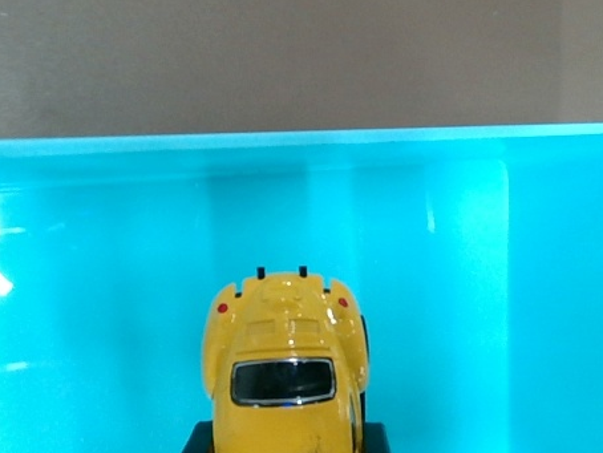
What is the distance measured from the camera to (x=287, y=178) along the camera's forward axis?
251 millimetres

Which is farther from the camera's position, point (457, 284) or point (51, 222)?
point (457, 284)

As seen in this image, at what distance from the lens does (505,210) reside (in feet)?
1.004

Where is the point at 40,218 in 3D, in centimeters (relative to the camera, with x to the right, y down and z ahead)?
(-10.6, -0.3, 21.3)

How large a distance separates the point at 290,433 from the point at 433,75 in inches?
8.61

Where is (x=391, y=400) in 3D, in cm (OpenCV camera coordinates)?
(5.1, 9.8, 28.4)

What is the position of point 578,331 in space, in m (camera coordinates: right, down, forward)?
(0.153, 0.058, 0.275)

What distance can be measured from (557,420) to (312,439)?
0.763 feet

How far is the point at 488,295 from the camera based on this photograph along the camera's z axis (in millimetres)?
306

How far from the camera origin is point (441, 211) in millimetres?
288

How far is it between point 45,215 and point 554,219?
0.255m

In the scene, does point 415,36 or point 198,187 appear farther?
point 415,36

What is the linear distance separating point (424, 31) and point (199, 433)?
0.229m

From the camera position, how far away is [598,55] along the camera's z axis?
0.326m

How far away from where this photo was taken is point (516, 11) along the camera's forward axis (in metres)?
0.299

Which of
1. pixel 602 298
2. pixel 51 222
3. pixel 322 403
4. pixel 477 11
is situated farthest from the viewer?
pixel 477 11

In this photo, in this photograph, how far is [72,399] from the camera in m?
0.223

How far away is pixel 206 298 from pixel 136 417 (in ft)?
0.207

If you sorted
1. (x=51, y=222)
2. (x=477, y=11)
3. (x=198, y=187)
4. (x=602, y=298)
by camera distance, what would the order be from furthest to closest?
(x=477, y=11) → (x=602, y=298) → (x=198, y=187) → (x=51, y=222)

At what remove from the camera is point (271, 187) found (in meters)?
0.248

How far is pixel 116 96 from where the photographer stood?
8.77 inches

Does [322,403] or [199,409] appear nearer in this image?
[322,403]
